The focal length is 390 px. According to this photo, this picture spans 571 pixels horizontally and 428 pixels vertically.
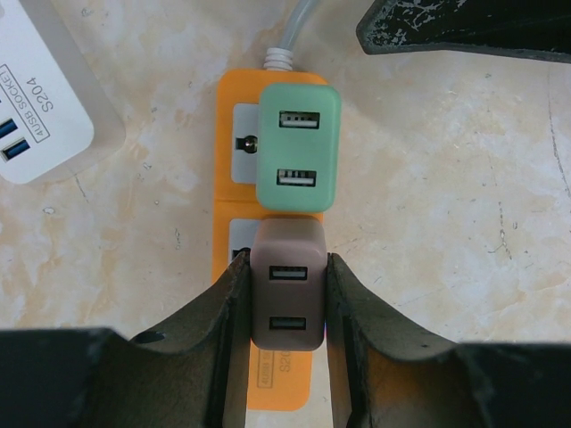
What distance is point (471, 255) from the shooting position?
0.20 metres

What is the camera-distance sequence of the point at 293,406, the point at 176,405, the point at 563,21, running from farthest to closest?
the point at 293,406 → the point at 563,21 → the point at 176,405

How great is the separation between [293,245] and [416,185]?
10.0 centimetres

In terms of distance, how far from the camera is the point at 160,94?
0.19m

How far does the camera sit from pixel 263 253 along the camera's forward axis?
126 millimetres

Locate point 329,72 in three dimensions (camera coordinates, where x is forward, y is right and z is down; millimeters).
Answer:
(188, 22, -69)

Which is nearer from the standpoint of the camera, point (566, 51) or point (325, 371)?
point (566, 51)

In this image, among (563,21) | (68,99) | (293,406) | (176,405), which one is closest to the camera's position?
(176,405)

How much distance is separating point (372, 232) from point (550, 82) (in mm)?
114

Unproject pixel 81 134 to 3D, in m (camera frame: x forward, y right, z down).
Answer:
(0.165, -0.087, -0.034)

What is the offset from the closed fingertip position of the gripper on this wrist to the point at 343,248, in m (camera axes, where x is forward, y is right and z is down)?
(0.054, 0.029, -0.001)

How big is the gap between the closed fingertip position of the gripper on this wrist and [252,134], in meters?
0.06

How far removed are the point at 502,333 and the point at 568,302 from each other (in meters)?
0.04

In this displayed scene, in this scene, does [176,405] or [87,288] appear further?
[87,288]

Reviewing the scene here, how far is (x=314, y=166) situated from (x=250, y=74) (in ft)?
0.20

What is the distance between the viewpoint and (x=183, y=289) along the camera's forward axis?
8.23 inches

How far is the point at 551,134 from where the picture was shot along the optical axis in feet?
0.63

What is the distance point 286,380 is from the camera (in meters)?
0.18

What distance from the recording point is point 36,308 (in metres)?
0.21

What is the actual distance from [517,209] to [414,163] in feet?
0.20

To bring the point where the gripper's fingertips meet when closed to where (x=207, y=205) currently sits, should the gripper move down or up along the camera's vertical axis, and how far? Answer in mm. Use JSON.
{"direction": "up", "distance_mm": 24}

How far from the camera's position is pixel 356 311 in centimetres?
9.0

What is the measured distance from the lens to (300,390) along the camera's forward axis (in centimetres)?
18.7

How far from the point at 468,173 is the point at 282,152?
0.398ft

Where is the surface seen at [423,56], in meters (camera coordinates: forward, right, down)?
(0.186, 0.067, -0.077)

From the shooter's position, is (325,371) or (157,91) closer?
(157,91)

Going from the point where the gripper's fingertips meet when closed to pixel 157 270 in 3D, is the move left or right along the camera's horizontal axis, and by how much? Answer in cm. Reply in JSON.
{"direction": "left", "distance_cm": 7.0}
